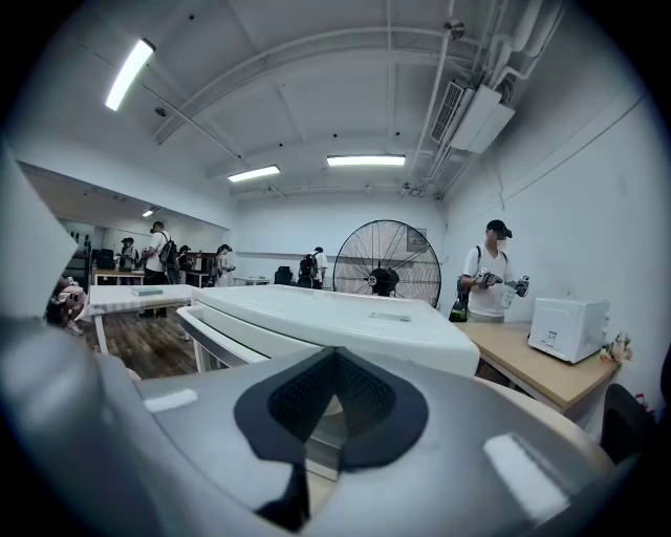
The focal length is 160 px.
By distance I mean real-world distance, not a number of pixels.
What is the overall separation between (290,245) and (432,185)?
3815 mm

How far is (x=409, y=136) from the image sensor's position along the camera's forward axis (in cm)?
212.6

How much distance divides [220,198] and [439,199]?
5.875 m

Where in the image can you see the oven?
[346,315]

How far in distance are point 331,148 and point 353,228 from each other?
6.097 feet

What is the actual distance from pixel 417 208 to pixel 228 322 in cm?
425.5

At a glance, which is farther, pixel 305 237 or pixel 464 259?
pixel 305 237

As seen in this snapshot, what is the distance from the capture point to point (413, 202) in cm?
351.9

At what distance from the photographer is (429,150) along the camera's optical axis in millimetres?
2161

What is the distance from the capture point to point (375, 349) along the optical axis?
0.136m

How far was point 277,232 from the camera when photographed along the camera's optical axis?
420.1 cm

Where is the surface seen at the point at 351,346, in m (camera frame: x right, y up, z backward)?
(0.016, -0.075, -0.141)

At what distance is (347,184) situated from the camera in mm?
3747

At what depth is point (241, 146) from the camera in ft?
8.146

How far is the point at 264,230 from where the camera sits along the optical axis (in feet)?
14.008

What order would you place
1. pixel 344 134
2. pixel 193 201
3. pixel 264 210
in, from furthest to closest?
pixel 264 210
pixel 193 201
pixel 344 134

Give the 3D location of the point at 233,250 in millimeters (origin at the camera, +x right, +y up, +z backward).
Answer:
(-3195, 556, -4431)

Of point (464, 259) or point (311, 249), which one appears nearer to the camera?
point (464, 259)
